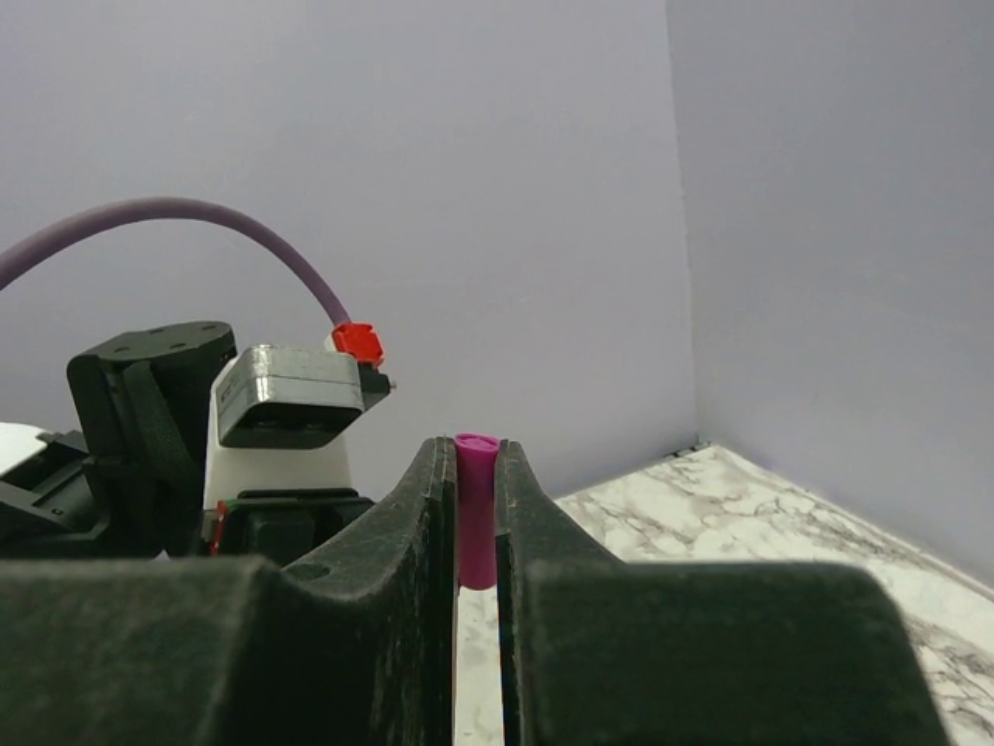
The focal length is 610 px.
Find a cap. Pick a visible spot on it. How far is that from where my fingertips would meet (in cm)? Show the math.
Where the fingertips would meet: pixel (477, 457), depth ≈ 14.9 cm
Cap: pixel (476, 512), depth ≈ 14.2 cm
Forward = object depth − fingertip depth = 14.2 − 14.9 = -0.7 cm
Right of the fingertips ≈ 0.0 cm
Down from the fingertips ≈ 1.2 cm
Total distance = √(forward² + right² + down²) = √((-0.7)² + 0.0² + 1.2²) = 1.4 cm
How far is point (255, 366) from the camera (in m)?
0.199
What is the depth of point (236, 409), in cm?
20.4
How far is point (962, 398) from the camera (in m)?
0.531
